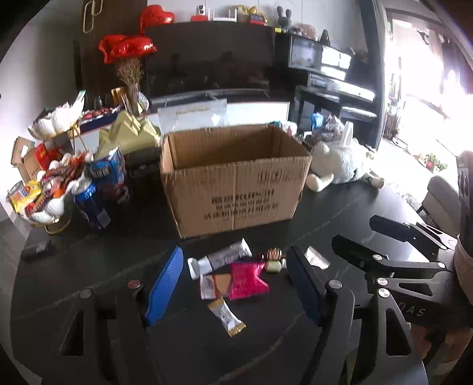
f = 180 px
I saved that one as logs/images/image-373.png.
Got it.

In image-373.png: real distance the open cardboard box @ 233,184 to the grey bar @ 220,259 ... 12.3 cm.
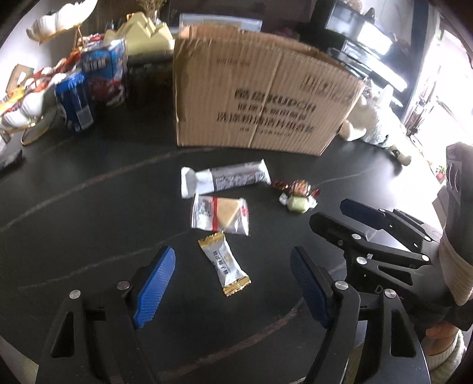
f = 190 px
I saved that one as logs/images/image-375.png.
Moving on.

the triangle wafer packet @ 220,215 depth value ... 18.7 cm.
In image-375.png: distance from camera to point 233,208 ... 19.4 cm.
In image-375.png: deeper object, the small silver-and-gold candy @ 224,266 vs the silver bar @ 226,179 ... The silver bar.
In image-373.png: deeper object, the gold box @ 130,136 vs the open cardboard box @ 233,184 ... The gold box.
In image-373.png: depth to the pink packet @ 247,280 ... 23.8 cm.
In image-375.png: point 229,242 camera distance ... 18.0 cm.
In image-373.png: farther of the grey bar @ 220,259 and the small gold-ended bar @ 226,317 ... The grey bar.
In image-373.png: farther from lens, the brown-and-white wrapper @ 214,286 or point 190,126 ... Point 190,126.
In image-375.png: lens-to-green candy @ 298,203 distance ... 21.1 cm.
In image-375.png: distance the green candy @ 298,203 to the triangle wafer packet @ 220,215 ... 9.4 cm.
